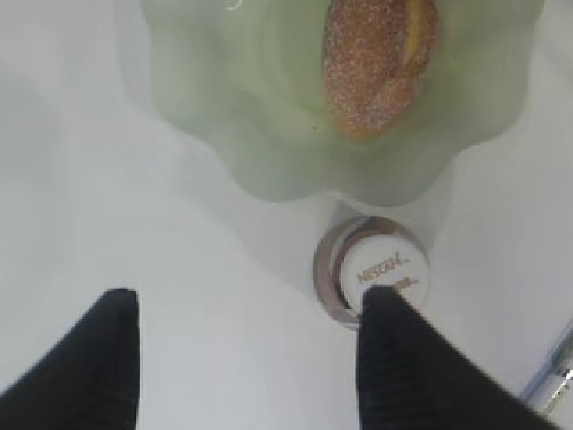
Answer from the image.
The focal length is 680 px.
distance from camera to the surface at (152, 280) - 42.1 cm
measured depth of the surface at (462, 64) - 39.9 cm
lens-to-surface at (409, 89) distance - 37.4 cm
true distance the surface at (398, 426) to the surface at (206, 383) - 32.9 cm
range to the surface at (206, 383) - 41.5 cm
sensor-to-surface at (36, 270) distance - 42.5 cm
